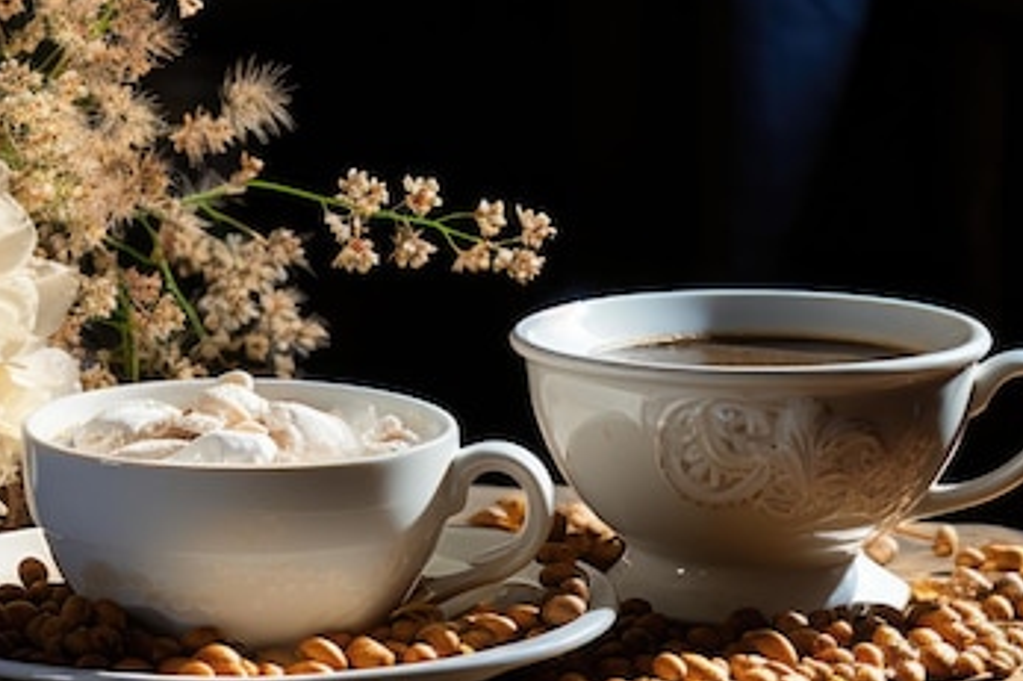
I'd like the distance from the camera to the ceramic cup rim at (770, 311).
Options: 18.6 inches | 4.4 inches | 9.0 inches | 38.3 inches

38.3 inches

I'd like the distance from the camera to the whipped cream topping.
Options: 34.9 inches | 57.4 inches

34.9 inches

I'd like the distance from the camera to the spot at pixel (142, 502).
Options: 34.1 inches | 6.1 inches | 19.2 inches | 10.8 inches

34.1 inches

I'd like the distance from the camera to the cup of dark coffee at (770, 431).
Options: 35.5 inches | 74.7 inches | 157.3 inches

35.5 inches

